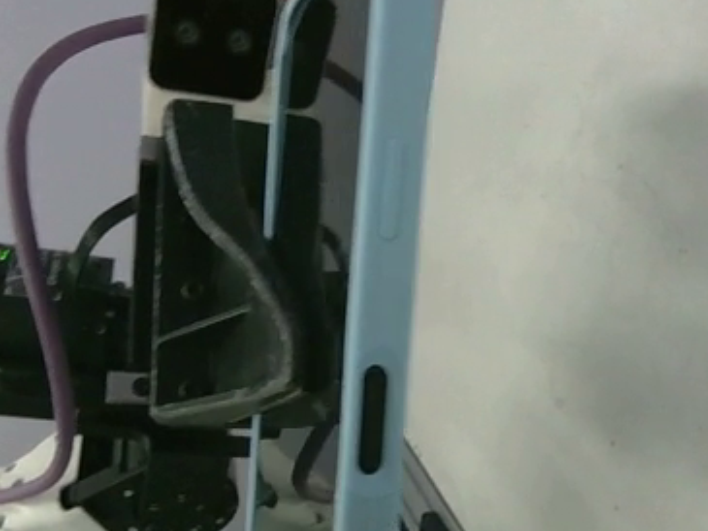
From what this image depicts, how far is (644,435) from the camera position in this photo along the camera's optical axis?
1.102 ft

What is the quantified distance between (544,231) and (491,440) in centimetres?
13.9

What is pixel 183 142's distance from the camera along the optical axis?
0.620 feet

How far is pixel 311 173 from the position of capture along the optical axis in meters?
0.167

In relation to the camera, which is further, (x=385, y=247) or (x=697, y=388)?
(x=697, y=388)

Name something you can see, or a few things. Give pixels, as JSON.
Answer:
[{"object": "phone", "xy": [322, 258]}]

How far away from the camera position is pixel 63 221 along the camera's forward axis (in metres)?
0.645

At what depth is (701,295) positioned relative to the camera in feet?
1.004

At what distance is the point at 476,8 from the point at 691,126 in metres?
0.242

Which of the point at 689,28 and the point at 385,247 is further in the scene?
the point at 689,28

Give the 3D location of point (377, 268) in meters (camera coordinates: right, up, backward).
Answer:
(0.004, -0.001, -0.138)

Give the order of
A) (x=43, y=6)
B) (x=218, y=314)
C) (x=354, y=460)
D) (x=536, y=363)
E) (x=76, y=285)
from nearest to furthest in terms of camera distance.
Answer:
1. (x=354, y=460)
2. (x=218, y=314)
3. (x=76, y=285)
4. (x=536, y=363)
5. (x=43, y=6)

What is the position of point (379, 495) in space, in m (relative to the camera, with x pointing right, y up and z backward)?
(0.004, -0.041, -0.134)

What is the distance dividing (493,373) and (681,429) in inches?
6.73

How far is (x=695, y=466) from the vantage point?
11.99 inches

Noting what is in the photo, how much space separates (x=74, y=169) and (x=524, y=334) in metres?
0.402

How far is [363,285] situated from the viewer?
0.450 ft

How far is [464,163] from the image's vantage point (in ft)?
1.738
